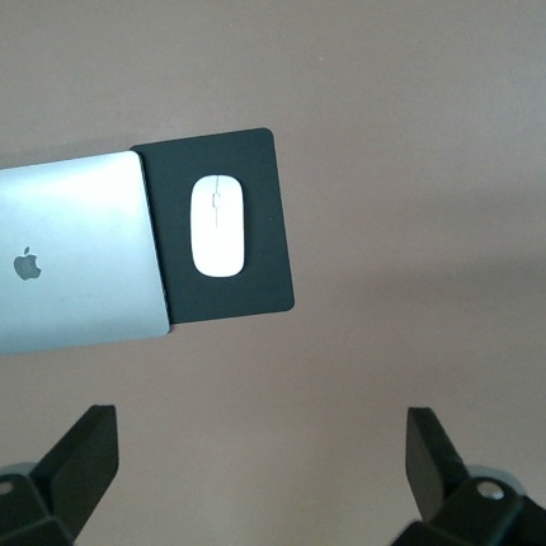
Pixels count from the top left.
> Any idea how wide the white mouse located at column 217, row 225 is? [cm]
I'd put it at 5.8cm.
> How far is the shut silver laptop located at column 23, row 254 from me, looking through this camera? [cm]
Roughly 55.4cm.
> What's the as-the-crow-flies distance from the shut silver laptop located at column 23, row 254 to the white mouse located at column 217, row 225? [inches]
Approximately 8.9in.
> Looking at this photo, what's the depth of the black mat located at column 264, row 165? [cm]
Looks like 54.5cm.
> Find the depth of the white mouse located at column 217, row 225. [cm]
The camera is 53.7cm from the white mouse located at column 217, row 225.
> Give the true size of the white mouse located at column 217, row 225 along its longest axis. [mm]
Best guess, 111mm.
